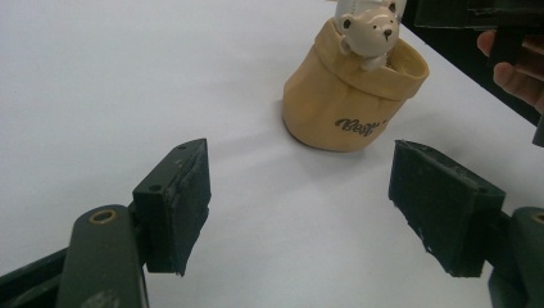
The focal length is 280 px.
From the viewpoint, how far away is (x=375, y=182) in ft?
0.707

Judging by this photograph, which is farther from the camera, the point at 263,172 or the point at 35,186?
the point at 263,172

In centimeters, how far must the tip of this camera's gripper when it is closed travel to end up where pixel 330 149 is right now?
10.7

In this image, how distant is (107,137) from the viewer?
160 mm

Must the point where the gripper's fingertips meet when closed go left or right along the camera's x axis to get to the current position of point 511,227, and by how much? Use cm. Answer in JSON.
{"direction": "right", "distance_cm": 4.5}

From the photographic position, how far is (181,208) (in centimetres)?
6.9

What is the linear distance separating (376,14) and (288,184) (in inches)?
4.35

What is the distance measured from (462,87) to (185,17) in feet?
1.337

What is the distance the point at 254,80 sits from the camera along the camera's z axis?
249 millimetres

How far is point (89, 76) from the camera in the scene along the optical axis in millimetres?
186

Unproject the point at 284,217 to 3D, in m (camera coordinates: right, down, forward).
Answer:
(0.007, 0.038, 0.167)

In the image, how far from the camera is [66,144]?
0.491 ft

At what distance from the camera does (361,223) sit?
0.184 meters

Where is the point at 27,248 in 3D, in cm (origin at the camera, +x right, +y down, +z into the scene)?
(-10.1, 3.9, 11.4)

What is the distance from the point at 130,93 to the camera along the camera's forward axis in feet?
0.619

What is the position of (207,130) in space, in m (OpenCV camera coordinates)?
(-0.045, -0.016, 0.191)

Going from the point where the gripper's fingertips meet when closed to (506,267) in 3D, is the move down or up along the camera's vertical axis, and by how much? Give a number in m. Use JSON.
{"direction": "down", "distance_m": 0.024}

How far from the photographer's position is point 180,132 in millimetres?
181

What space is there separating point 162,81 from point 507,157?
14.95 inches

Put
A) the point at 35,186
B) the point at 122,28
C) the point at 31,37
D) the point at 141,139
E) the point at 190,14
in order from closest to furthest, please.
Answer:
1. the point at 35,186
2. the point at 141,139
3. the point at 31,37
4. the point at 122,28
5. the point at 190,14

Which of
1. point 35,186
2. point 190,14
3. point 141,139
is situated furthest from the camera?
point 190,14

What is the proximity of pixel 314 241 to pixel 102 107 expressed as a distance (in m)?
0.155

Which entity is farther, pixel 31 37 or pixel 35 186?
pixel 31 37

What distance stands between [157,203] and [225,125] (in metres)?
0.141

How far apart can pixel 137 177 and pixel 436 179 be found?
14.0cm

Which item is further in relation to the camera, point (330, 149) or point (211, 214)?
point (330, 149)

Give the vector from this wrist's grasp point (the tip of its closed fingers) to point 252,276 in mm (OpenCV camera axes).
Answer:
(-20, 59, 27)
